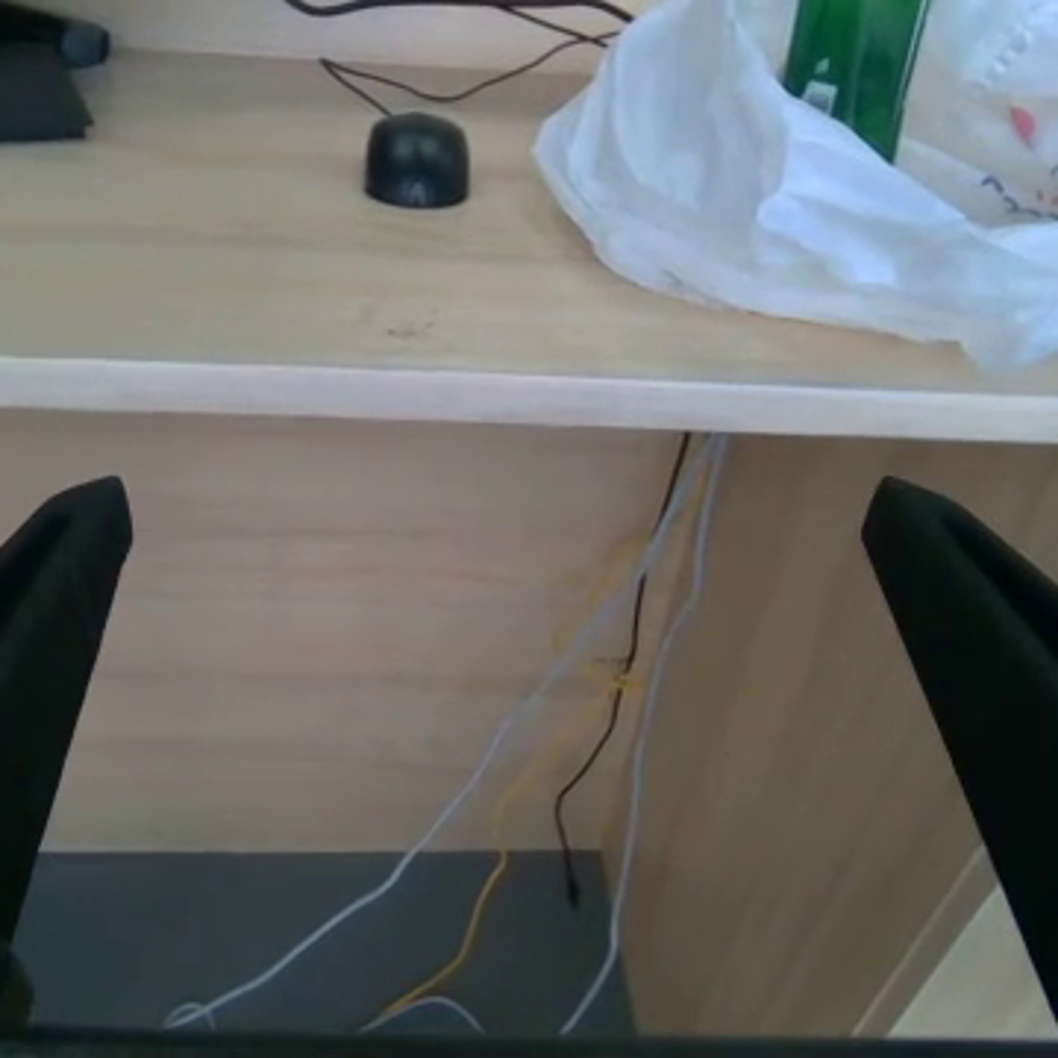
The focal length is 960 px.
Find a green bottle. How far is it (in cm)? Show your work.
Location: (836, 54)
Endpoints: (788, 53), (909, 80)
Apparent size = √((909 - 788)² + (80 - 53)²) = 124 px
Actual size ≈ 5.4 cm
Depth = focal length · actual size / apparent size = 960 · 5.4 / 124 = 41.8 cm
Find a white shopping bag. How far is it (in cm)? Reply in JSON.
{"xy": [1012, 245], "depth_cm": 31.4}
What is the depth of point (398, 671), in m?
1.010
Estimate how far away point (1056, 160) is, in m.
0.455
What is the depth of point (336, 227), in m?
0.414
